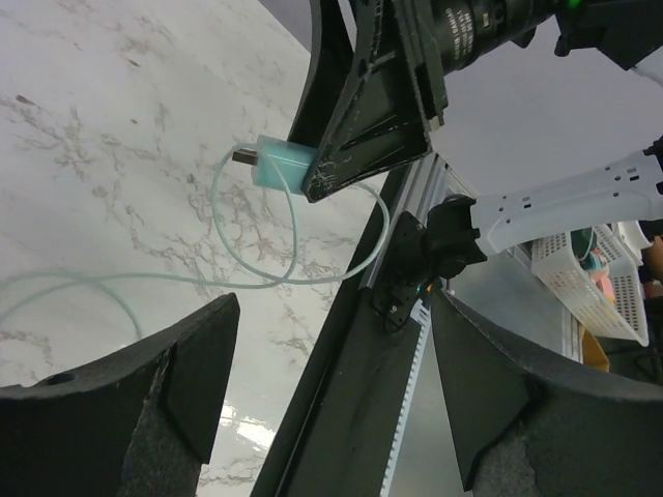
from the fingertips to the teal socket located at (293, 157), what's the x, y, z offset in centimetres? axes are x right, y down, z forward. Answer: -2.5, -7.4, 9.4
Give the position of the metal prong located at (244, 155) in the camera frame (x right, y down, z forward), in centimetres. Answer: -5.7, -5.7, 24.8
